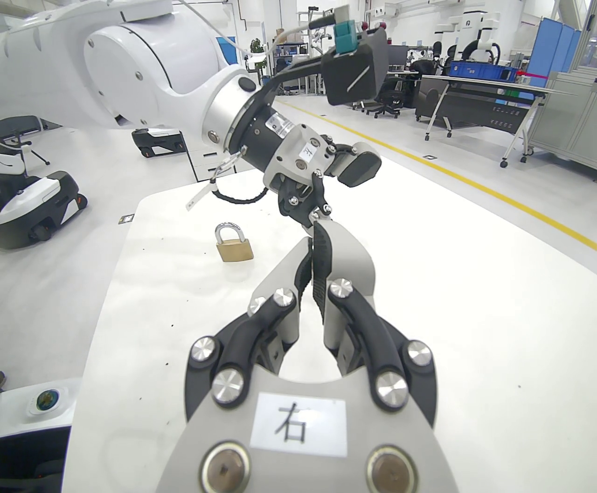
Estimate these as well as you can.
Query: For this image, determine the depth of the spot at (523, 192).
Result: 177.6 centimetres
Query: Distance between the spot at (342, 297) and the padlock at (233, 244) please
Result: 24.9 centimetres
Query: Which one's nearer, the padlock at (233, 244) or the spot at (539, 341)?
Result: the spot at (539, 341)
